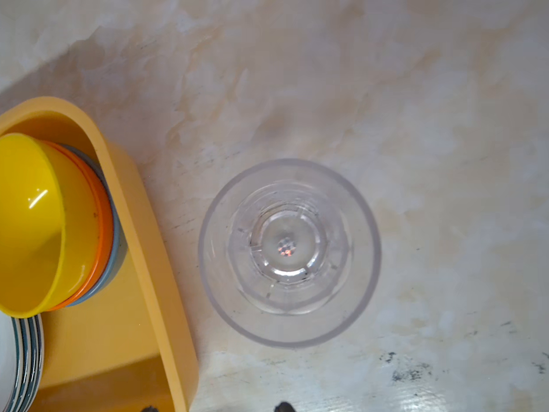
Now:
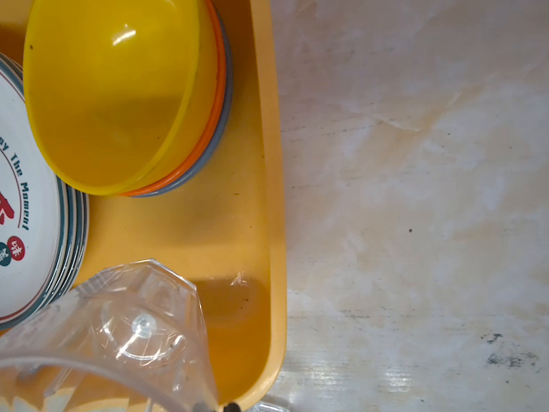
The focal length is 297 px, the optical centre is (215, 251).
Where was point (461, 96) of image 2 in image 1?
[296, 173]
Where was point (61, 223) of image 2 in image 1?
[16, 340]
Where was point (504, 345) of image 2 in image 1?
[400, 361]
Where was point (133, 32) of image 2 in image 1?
[45, 192]
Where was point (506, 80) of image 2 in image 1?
[323, 155]
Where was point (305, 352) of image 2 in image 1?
[244, 405]
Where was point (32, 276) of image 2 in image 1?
[2, 388]
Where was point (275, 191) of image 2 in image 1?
[146, 286]
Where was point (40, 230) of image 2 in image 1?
[6, 347]
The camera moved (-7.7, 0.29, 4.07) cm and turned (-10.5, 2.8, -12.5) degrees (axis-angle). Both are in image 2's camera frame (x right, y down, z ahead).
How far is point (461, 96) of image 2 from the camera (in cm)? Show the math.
Same point in image 1: (296, 173)
Lens distortion: small, but non-square pixels can throw off triangulation
Depth by eye ≈ 16.9 cm
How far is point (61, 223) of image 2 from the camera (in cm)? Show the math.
Same point in image 1: (16, 340)
Lens distortion: small
With the camera's turn undone = (16, 340) rotated by (10.5, -2.8, 12.5) degrees = (-9, 239)
Disparity in x = -9 − 61 = -70 px
Pixels from centre = -9 − 215 = -224 px
Depth = (focal length × move right − pixels from centre × move ahead) / disparity = (297 × (-7.7) − (-224) × 4.07) / (-70) = (-2286.9 − (-911.68)) / (-70) = -1375.22 / (-70) = 19.6 cm
